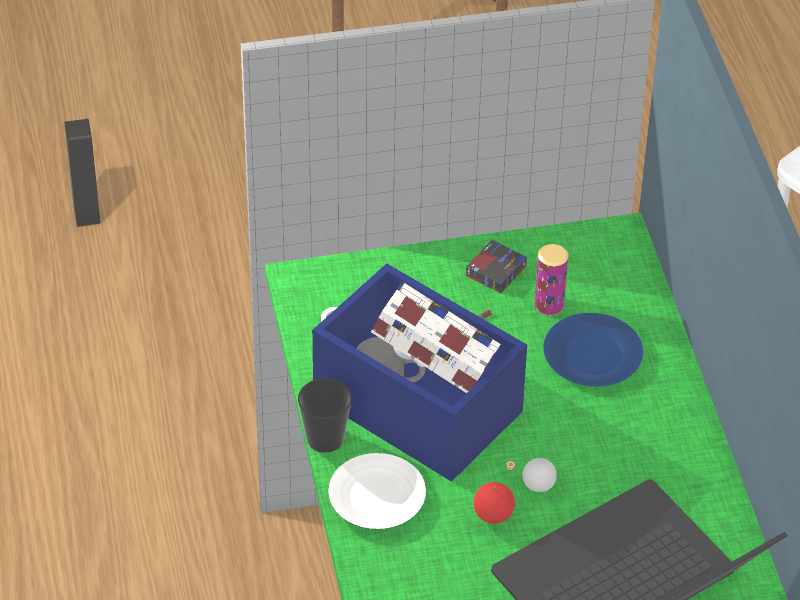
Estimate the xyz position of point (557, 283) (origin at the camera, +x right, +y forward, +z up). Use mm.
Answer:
(275, 4592, 29)

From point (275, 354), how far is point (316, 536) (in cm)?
49.2

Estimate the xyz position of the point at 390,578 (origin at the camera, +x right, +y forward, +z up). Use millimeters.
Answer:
(-15, 4250, -451)

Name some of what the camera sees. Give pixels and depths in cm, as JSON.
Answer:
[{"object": "cup", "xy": [324, 413], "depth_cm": 445.3}, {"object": "can", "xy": [551, 279], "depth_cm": 458.2}]

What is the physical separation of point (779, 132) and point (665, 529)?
212.4 cm

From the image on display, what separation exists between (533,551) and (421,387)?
0.40 meters

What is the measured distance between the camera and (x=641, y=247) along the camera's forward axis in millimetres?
4773

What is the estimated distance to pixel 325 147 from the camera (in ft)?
15.44

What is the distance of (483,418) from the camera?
4.37 metres

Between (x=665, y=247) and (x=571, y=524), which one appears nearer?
(x=571, y=524)

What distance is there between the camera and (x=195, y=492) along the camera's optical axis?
17.906 feet

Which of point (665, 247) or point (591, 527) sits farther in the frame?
point (665, 247)

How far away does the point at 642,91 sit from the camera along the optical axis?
476.5 cm

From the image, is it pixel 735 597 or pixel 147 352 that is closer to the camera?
pixel 735 597

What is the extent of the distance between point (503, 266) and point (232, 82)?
1.79m

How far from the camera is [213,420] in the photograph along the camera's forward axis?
5.59 metres

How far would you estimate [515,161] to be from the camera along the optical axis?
15.843 ft

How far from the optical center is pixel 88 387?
222.56 inches
